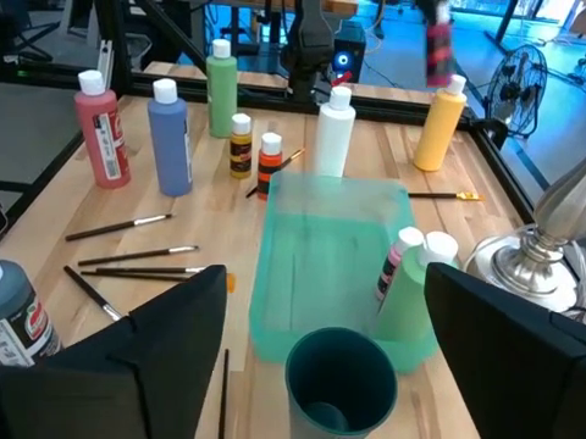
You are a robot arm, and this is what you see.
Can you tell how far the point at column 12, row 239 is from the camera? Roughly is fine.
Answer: 487mm
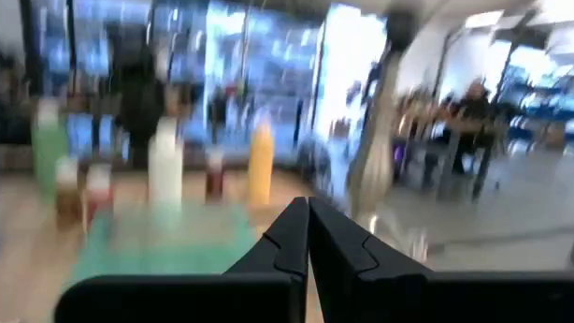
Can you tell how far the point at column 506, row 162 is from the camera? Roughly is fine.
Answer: 4079mm
